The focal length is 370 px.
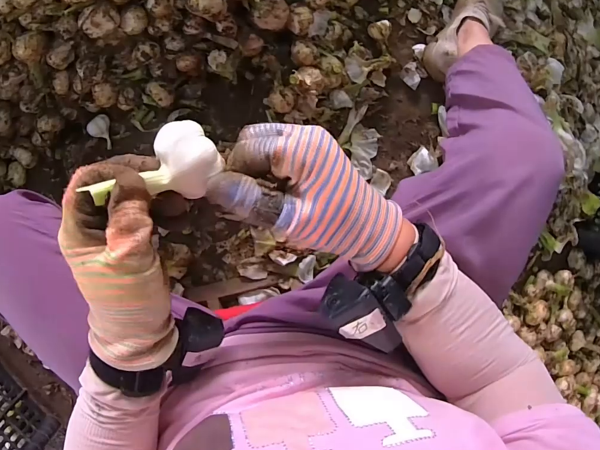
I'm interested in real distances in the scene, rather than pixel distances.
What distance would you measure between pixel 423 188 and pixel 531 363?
0.644 ft

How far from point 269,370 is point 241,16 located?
18.73 inches

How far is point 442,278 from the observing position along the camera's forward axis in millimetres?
248

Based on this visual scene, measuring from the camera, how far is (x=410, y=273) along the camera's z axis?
240 mm

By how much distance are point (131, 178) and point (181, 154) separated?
0.033 meters

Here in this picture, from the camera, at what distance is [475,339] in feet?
0.832

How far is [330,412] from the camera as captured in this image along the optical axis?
0.231 meters

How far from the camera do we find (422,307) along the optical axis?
0.810 feet

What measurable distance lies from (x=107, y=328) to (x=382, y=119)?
53.3 centimetres

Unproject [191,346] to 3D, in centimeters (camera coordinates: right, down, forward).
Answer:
(-7.8, 9.1, 25.4)

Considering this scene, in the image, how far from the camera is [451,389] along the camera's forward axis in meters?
0.288

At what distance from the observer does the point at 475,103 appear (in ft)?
1.202

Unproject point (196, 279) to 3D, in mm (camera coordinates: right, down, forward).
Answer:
(-179, 97, 621)

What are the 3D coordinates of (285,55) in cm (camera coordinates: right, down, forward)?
(-2.1, -26.0, 52.5)

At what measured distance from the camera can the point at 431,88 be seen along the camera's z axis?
23.68 inches

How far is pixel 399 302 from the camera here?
0.780 ft

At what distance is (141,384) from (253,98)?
0.463 metres

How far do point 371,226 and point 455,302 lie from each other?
0.095 metres
